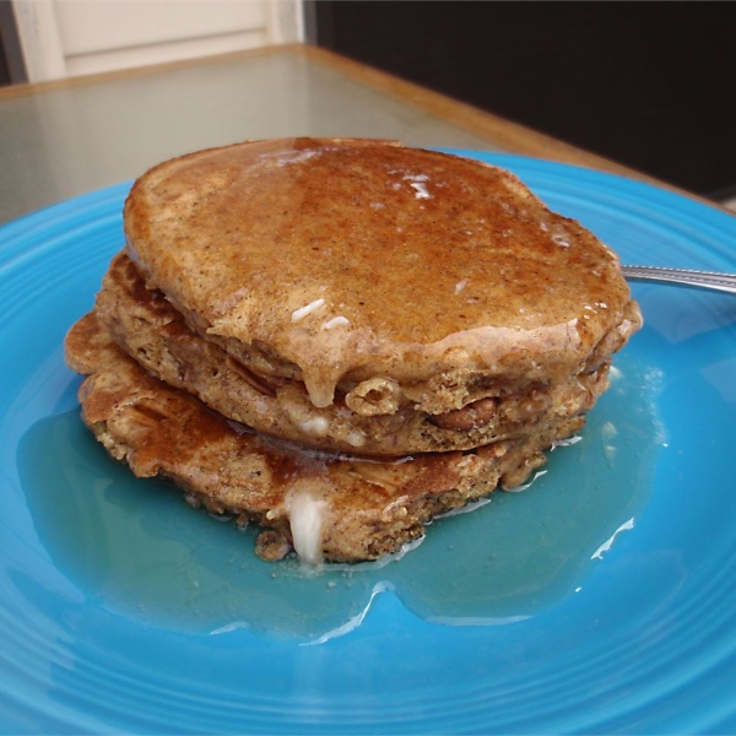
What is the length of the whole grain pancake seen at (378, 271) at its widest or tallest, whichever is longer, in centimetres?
It's about 11.5 centimetres long.

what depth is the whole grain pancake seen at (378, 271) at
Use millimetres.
About 273 millimetres from the camera.

